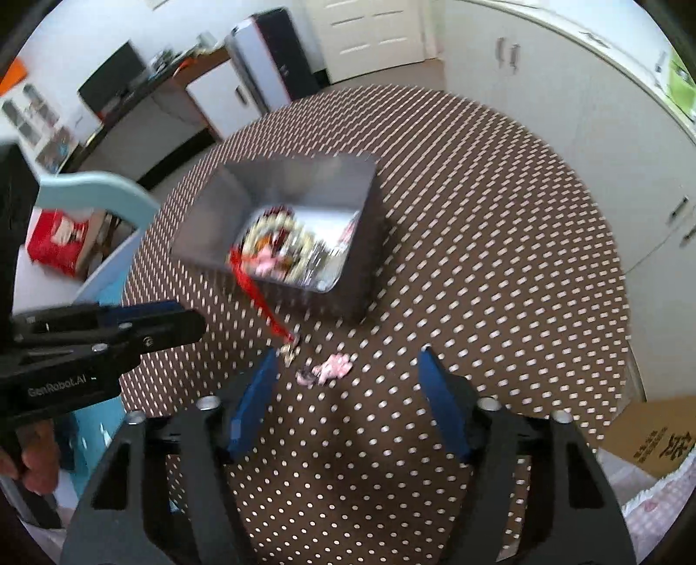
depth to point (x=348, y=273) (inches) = 6.1
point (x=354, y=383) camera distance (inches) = 7.2
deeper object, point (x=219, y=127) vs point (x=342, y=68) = point (x=342, y=68)
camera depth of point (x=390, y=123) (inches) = 11.0
